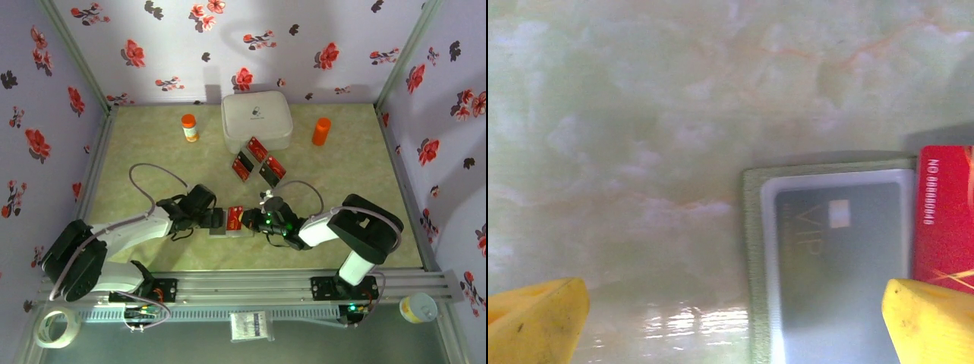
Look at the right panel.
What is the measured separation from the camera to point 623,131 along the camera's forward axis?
0.388 ft

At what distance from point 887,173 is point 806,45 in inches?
2.61

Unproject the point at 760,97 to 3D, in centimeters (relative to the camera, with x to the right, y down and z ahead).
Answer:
(1.2, -3.5, 12.4)

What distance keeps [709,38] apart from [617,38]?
36 mm

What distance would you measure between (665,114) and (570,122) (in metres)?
0.037

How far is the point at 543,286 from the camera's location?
0.084 meters

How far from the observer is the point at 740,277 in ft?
0.409

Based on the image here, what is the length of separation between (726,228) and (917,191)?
8.3cm

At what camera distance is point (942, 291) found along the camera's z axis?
80mm

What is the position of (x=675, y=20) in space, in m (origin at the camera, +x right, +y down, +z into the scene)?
(-0.023, -0.065, 0.120)

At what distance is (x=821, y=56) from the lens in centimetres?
12.7

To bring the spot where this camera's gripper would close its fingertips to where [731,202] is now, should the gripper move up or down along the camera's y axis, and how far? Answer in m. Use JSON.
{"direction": "up", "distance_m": 0.021}

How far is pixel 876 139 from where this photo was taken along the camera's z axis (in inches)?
5.13

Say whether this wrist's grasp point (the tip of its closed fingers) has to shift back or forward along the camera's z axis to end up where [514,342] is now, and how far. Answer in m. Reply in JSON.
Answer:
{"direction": "back", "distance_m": 0.030}

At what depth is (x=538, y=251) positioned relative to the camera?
0.379 feet

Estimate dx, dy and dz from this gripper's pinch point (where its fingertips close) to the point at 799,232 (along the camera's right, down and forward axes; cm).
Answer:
(2.8, -0.8, 3.2)

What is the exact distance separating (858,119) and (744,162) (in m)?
0.054

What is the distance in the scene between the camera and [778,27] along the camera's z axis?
125 millimetres

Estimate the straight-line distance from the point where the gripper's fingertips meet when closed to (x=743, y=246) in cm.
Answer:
3.0

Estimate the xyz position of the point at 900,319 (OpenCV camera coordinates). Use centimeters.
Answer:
(4.9, 4.0, 8.6)

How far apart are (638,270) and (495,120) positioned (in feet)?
0.261

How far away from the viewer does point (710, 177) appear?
12.3 cm
